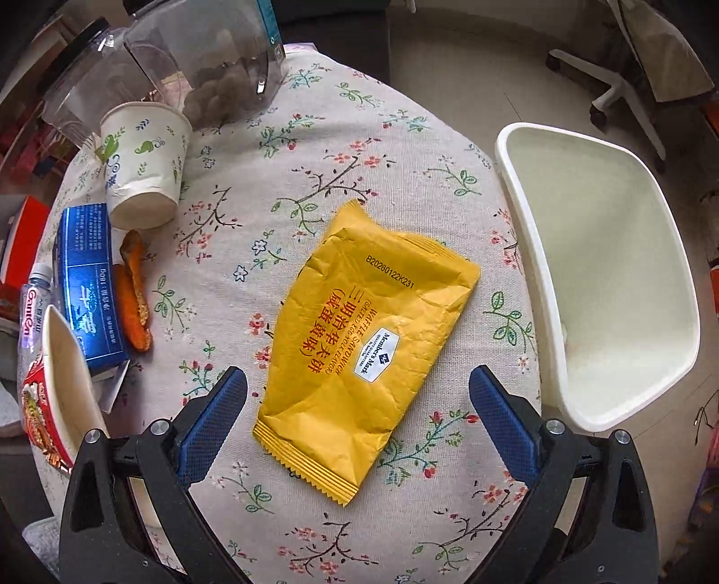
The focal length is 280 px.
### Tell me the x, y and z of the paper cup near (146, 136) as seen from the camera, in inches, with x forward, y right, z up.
(4.6, -5.4, 4.0)

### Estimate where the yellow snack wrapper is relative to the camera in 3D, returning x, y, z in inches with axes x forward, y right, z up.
(5.0, 0.2, -0.3)

